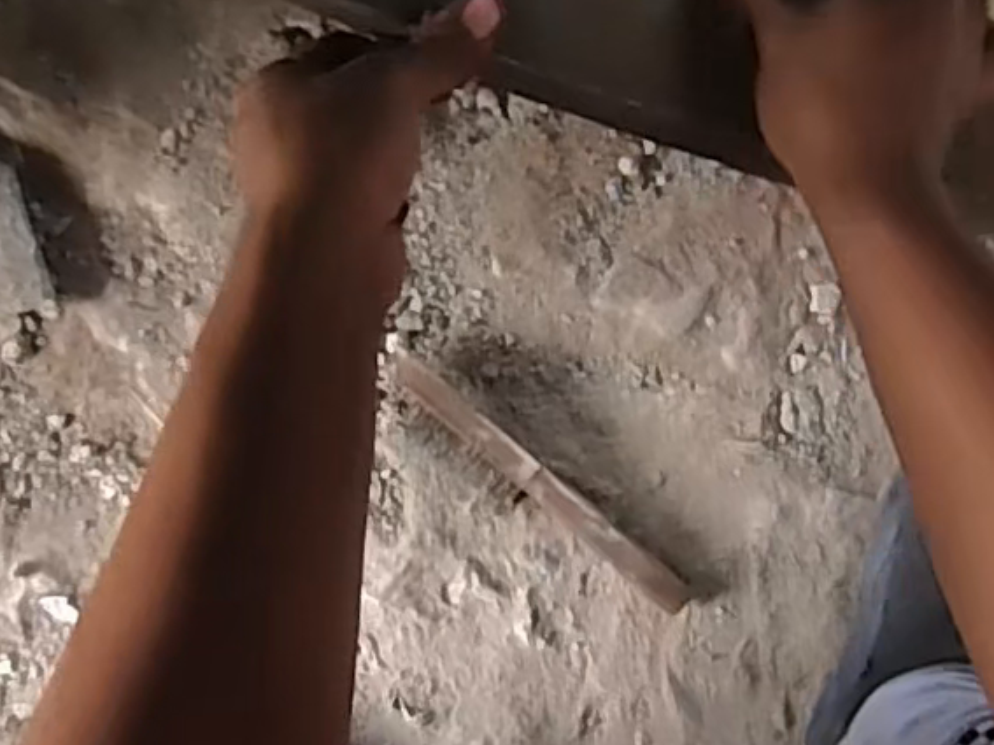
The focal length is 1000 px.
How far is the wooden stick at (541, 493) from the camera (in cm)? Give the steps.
Edge pixels: (386, 354), (686, 608)
True size ≈ 25.2 cm
Apparent size = √((686 - 386)² + (608 - 354)²) = 393 px
Distance from the camera = focal length × true size / apparent size = 1000 × 25.2 / 393 = 64.1 cm
